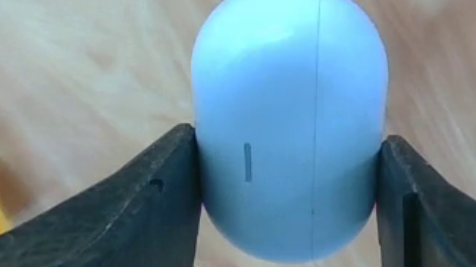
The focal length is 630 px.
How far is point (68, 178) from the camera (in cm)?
25.0
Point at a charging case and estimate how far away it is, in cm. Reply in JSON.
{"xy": [290, 116], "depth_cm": 12.1}
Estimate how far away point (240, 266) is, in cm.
27.0
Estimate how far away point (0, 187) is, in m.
0.246
